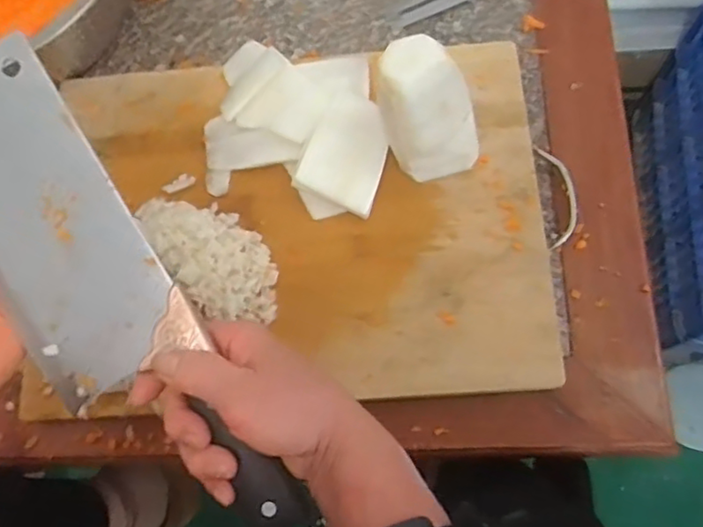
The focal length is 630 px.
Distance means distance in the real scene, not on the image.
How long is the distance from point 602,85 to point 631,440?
27.3 centimetres

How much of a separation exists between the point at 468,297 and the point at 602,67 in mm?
227

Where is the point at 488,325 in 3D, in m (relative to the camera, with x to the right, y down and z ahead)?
(0.095, 0.043, 0.429)

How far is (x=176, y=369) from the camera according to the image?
0.305 meters

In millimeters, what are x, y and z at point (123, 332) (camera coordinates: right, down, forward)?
(-118, 36, 332)

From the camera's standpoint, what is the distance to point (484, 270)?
438mm

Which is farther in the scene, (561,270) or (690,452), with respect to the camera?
(690,452)

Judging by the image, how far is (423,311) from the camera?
17.06 inches

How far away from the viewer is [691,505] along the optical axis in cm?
80.6

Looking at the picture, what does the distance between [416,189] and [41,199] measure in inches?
9.73

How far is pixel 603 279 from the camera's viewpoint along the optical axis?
1.459ft

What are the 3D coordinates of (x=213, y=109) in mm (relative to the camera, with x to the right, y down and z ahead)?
(-109, -122, 504)

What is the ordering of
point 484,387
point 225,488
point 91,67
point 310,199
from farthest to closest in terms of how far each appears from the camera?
point 91,67 → point 310,199 → point 484,387 → point 225,488

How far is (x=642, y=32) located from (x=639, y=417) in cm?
63.3

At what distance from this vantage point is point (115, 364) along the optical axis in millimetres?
332

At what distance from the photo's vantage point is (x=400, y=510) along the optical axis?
0.281 metres

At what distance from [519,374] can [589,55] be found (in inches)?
10.64

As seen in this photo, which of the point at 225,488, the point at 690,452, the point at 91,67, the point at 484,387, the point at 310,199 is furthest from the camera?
the point at 690,452

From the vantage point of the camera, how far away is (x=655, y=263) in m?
0.857

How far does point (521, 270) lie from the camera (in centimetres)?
43.5

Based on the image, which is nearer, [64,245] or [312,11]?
[64,245]

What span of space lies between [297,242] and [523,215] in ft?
0.543

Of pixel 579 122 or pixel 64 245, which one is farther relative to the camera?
pixel 579 122
